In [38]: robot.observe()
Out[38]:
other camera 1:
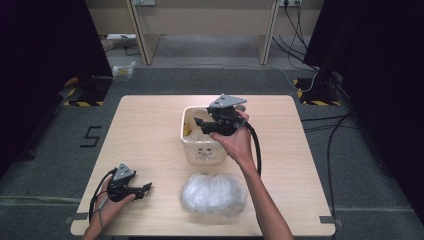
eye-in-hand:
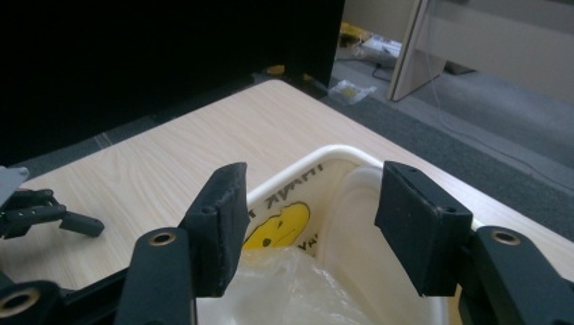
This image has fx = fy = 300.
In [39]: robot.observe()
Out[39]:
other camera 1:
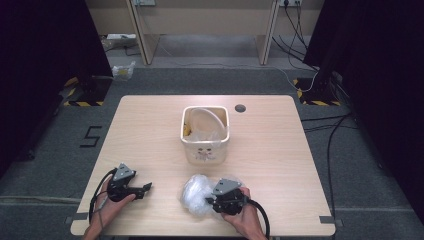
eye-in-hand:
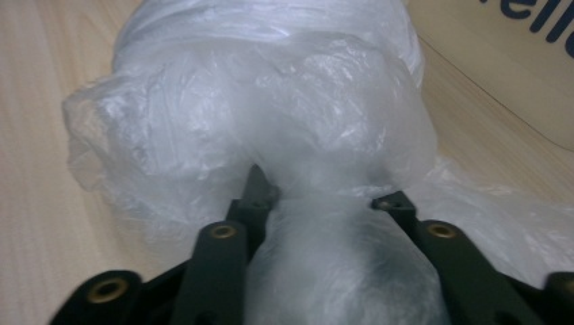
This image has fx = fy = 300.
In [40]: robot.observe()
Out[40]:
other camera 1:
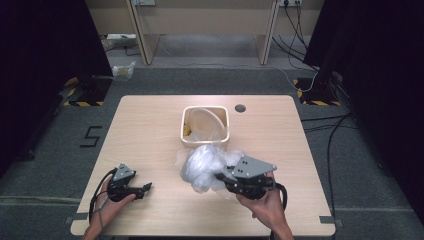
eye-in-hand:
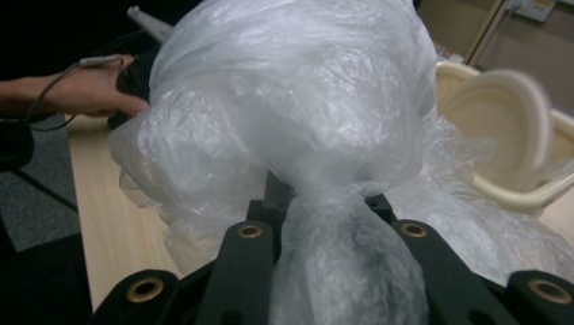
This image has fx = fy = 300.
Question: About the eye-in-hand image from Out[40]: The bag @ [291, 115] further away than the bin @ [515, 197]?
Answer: no

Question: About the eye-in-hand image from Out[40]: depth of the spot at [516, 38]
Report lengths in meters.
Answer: approximately 1.32 m

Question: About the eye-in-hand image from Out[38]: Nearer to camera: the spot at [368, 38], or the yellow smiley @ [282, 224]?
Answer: the yellow smiley @ [282, 224]

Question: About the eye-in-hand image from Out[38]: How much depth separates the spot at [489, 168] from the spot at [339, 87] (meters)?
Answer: approximately 0.45 m

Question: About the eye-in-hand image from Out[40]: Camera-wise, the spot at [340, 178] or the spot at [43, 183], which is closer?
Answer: the spot at [340, 178]

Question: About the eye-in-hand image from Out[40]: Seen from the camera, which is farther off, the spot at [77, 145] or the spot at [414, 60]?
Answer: the spot at [77, 145]

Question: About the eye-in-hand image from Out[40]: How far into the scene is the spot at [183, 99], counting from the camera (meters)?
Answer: approximately 0.12 m

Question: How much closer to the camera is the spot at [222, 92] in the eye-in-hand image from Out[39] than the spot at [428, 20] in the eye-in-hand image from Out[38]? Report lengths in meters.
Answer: 1.25 m

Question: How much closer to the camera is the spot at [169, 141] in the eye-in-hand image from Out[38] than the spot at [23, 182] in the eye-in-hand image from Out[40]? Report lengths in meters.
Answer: 0.60 m

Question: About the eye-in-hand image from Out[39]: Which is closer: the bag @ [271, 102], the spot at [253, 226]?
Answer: the spot at [253, 226]

